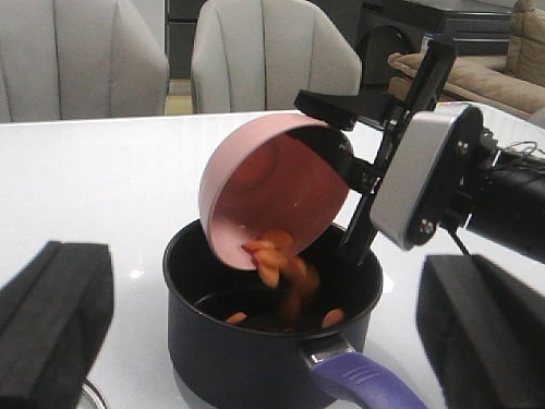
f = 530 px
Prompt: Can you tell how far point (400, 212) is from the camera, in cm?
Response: 28.6

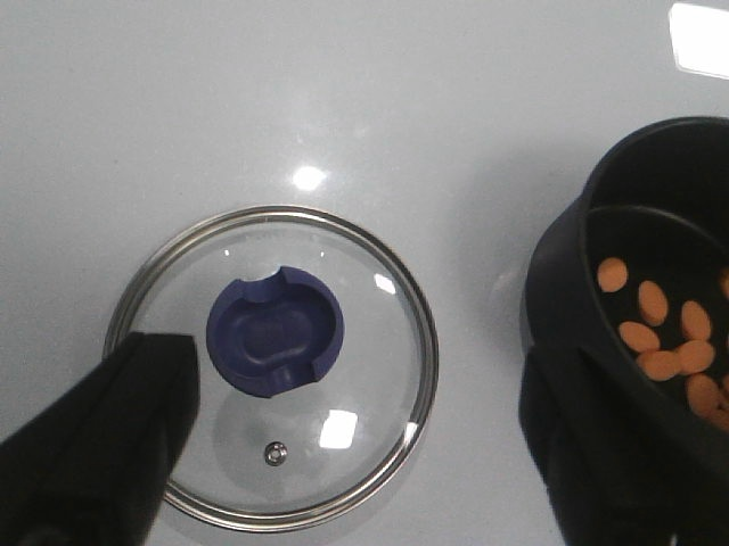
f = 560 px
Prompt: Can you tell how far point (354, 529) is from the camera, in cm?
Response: 27.7

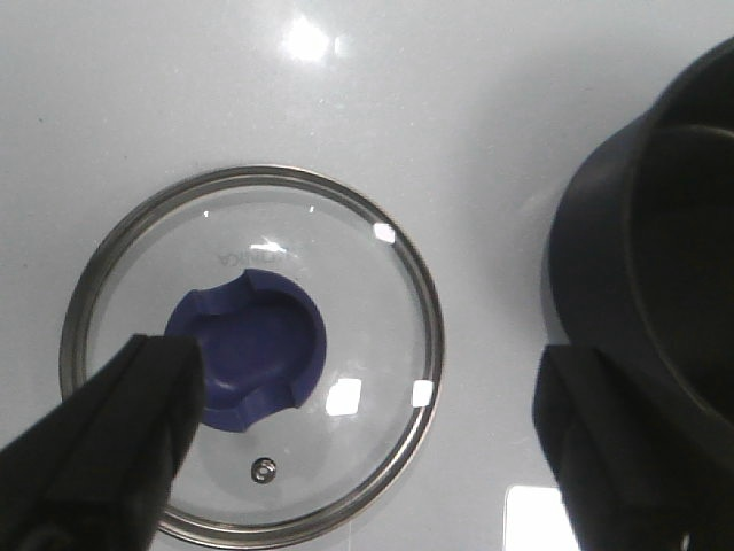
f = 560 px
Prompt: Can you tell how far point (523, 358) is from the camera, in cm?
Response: 27.8

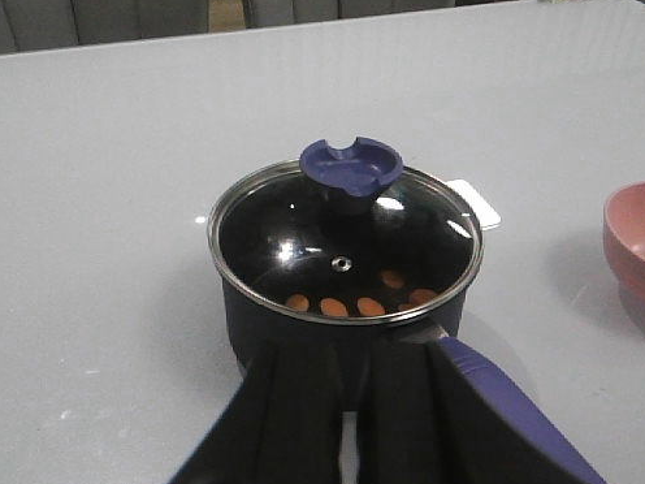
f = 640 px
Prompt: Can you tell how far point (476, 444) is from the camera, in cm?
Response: 8.3

